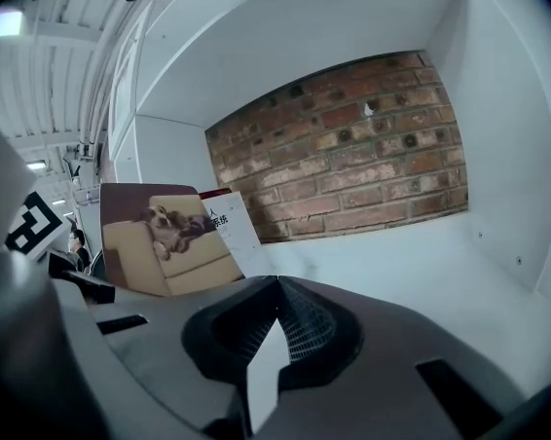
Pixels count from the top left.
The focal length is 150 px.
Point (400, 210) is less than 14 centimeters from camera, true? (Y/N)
N
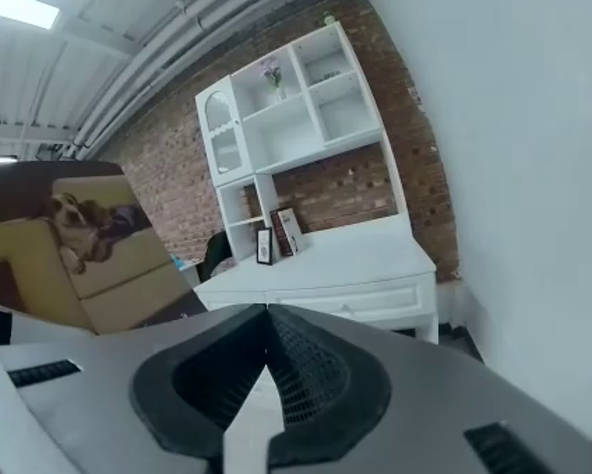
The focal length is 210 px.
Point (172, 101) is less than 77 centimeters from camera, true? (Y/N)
N
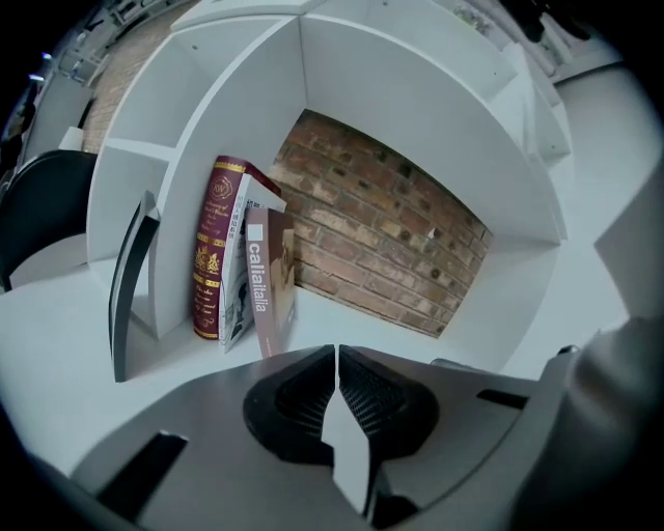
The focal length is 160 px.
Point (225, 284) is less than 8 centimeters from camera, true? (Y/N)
N
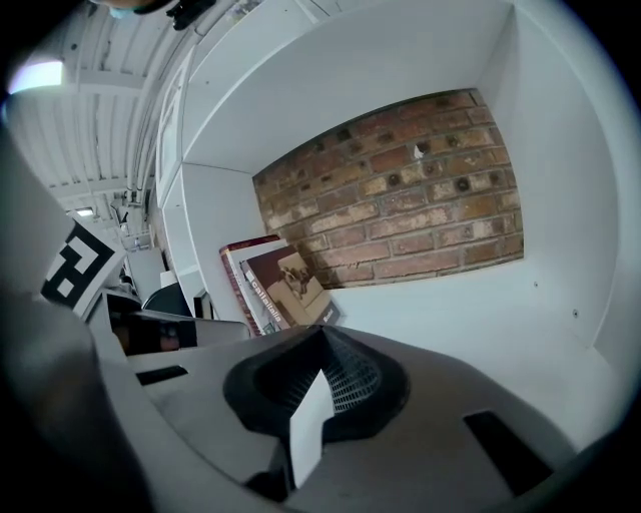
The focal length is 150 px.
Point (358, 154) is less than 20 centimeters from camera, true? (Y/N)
N
